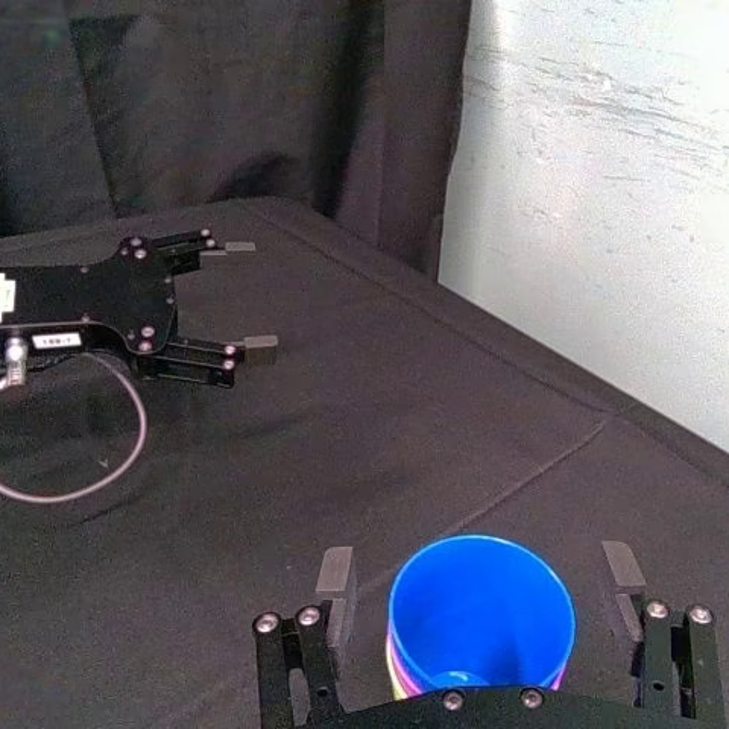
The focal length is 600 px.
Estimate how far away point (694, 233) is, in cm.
67.9
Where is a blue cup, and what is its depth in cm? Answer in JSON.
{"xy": [482, 614], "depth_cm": 25.9}
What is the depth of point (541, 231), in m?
0.857
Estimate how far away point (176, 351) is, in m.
0.318
